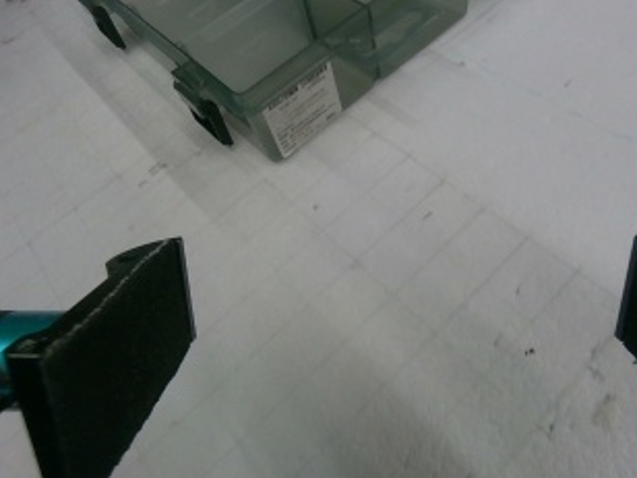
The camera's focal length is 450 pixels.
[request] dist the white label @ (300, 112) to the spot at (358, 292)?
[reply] 77 mm
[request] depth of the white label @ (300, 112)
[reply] 183 mm
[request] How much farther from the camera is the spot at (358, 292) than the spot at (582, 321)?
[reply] 24 mm
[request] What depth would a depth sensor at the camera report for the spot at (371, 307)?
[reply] 155 mm
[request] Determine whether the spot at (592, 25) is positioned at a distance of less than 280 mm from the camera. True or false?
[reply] True
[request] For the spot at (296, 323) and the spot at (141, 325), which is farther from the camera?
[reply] The spot at (296, 323)
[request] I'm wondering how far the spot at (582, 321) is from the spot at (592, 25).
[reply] 146 mm
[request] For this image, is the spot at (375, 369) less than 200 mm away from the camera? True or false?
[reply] True
